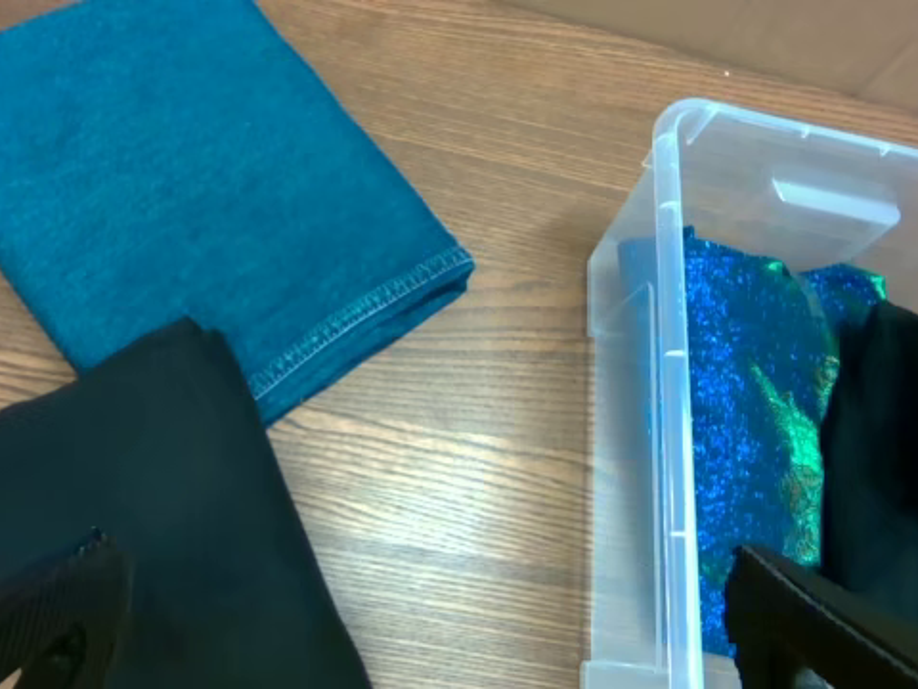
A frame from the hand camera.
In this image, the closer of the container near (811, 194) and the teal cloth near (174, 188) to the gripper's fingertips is the teal cloth.
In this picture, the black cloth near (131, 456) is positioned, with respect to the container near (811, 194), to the left.
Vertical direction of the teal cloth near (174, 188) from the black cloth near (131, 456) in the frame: up
